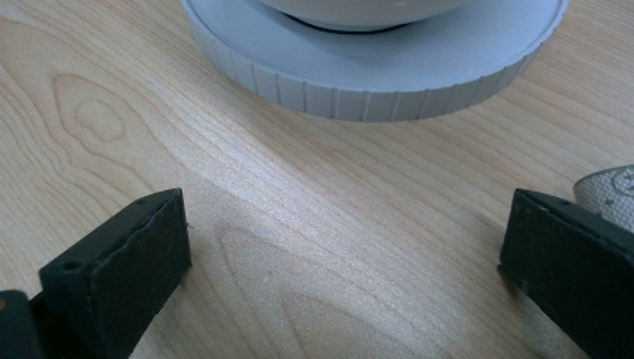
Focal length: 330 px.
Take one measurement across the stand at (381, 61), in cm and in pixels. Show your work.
True size ≈ 11.9 cm
Endpoints: (211, 61), (530, 61)
Size in pixels = 530 − 211 = 319 px
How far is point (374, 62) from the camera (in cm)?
11.3
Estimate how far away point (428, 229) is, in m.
0.099
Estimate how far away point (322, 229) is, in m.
0.099
